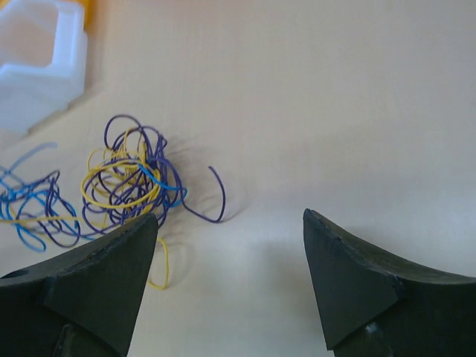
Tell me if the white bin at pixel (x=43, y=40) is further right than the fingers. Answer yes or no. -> No
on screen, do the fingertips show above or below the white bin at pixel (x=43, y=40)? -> In the 2D image, the fingertips are below the white bin at pixel (x=43, y=40).
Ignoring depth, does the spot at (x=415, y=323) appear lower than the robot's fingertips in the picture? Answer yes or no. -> Yes.
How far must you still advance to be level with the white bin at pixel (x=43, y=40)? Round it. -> Estimated 13 inches.
